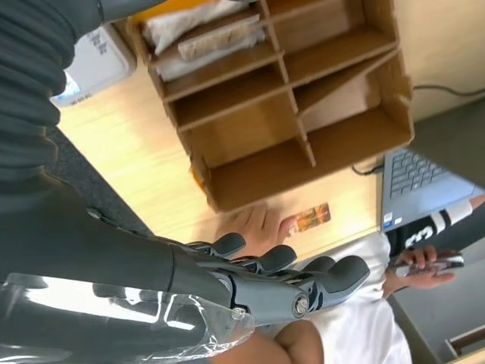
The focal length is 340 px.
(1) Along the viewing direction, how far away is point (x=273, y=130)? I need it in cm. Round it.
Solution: 34 centimeters
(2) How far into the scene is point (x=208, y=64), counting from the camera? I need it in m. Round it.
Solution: 0.29 meters
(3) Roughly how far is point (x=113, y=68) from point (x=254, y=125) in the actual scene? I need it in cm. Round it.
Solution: 14 centimeters
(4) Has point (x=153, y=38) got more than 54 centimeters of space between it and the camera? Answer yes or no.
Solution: No
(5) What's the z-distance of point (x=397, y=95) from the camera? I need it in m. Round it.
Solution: 0.31 meters
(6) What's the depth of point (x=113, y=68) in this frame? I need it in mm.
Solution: 316 millimeters
